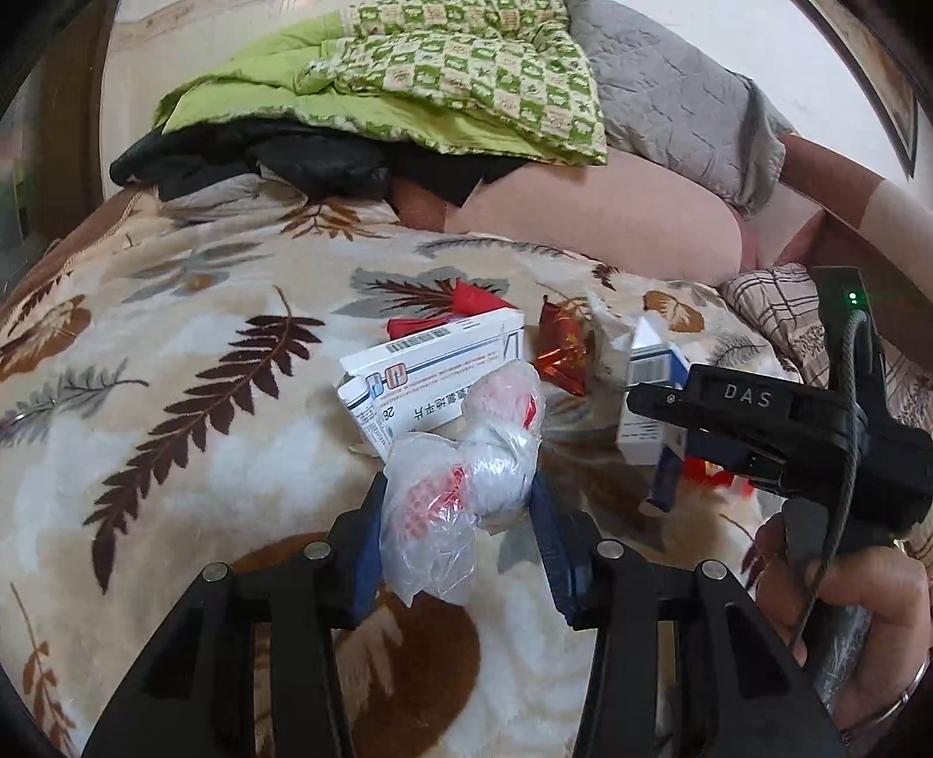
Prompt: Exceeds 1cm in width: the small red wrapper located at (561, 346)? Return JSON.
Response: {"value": true}

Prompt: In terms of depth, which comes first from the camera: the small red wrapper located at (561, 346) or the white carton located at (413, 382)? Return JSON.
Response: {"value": "white carton"}

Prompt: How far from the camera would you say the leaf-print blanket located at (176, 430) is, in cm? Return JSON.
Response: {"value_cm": 15.1}

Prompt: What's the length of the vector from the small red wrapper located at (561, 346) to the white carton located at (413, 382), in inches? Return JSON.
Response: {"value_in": 4.4}

